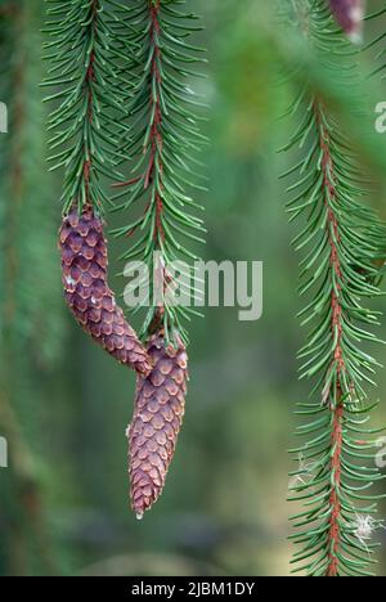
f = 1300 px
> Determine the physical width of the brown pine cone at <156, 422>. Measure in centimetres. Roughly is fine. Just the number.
2
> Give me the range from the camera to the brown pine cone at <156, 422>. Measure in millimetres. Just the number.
597
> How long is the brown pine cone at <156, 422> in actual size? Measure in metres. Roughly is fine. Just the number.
0.08
